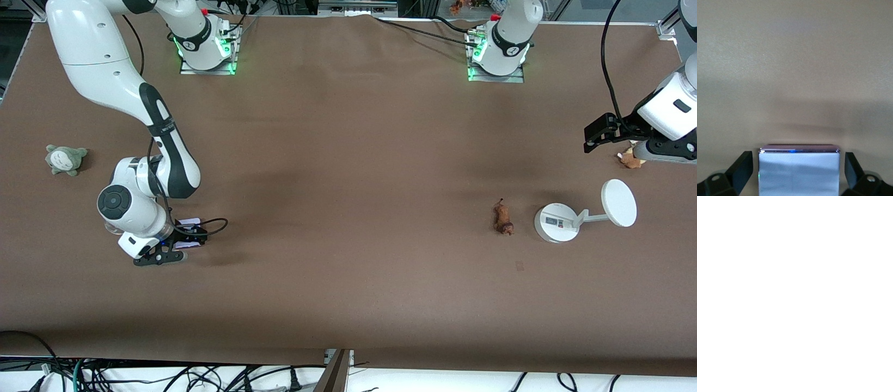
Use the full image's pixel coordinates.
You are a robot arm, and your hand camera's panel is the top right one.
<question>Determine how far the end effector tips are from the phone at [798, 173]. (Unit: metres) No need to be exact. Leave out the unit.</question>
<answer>0.02</answer>
